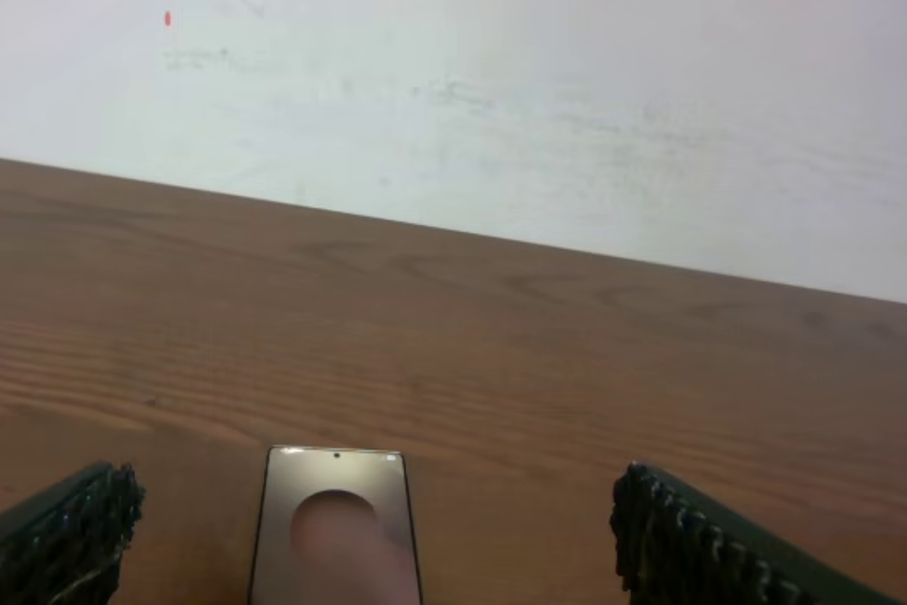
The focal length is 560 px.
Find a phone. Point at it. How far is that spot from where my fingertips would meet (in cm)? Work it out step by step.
Where the fingertips would meet: at (371, 495), depth ≈ 9.5 cm
Phone: at (336, 556), depth ≈ 26.3 cm
Ahead = object depth - fingertip depth = 26.3 - 9.5 = 16.8 cm
Right of the fingertips ≈ -1.8 cm
Down from the fingertips ≈ 8.9 cm
Straight-line distance = √(ahead² + right² + down²) = √(16.8² + (-1.8)² + 8.9²) = 19.1 cm
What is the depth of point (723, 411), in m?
0.420
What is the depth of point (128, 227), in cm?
50.5
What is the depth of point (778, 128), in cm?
57.1
